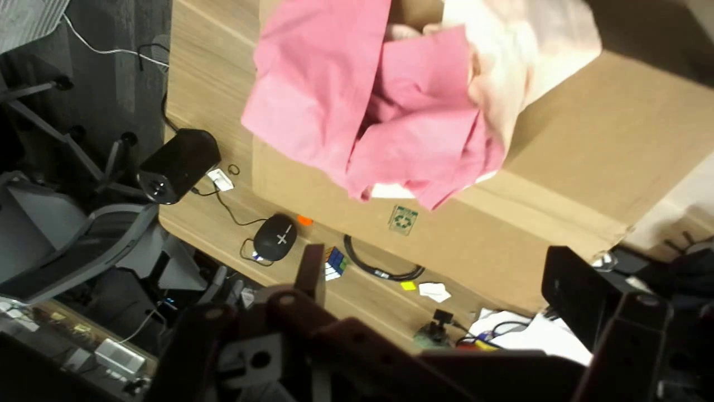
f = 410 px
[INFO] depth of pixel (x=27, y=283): 152.8 centimeters
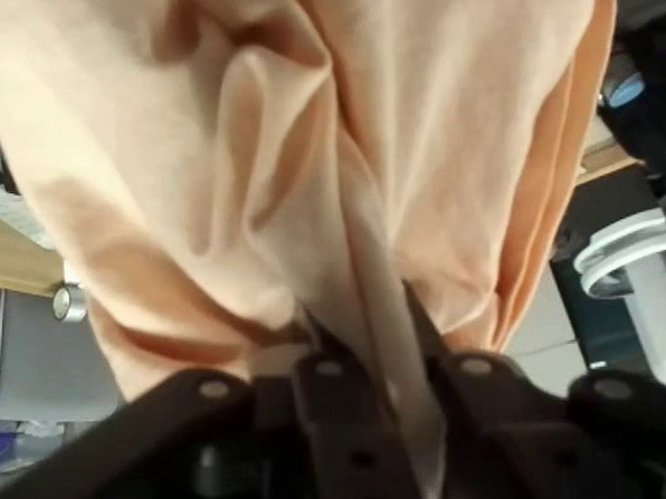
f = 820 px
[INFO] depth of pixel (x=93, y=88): 13.1 centimeters
